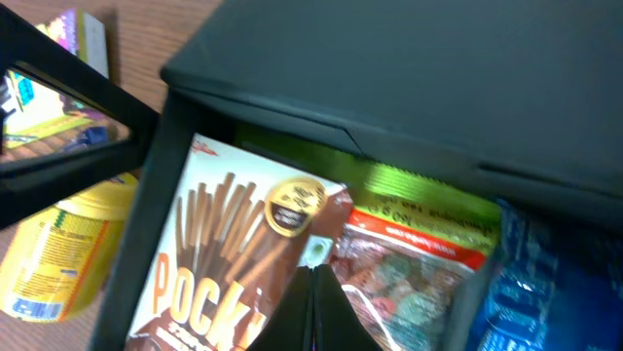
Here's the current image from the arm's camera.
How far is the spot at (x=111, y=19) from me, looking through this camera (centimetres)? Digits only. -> 25.7
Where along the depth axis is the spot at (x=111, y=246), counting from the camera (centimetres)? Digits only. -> 19.8
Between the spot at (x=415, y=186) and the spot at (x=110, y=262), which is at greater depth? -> spot at (x=110, y=262)
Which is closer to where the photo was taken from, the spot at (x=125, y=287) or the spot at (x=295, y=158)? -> spot at (x=125, y=287)
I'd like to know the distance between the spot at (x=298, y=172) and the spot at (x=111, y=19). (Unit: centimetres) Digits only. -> 23.8
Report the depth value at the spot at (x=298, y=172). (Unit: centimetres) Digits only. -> 13.1
